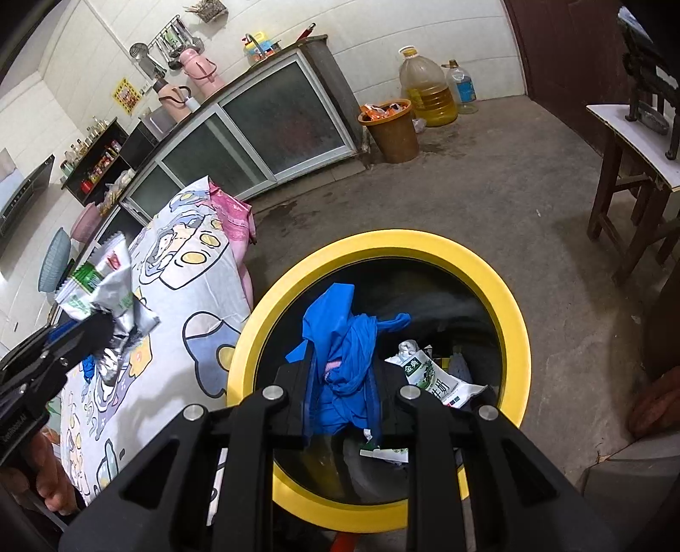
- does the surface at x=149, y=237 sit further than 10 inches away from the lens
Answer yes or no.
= yes
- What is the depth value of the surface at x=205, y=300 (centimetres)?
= 33.5
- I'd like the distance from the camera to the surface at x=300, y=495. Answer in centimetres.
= 14.6
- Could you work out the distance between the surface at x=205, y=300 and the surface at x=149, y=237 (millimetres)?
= 432
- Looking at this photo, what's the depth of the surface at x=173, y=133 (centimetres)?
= 105.4
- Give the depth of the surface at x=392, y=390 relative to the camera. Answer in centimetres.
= 8.2
